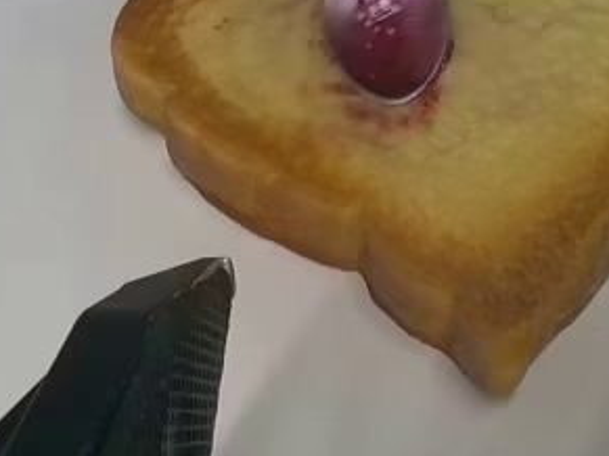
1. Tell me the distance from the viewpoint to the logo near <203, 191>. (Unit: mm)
I don't see any logo in this image.
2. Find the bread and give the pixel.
<536, 126>
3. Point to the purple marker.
No purple marker in view, so I can't say.
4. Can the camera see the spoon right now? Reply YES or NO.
NO
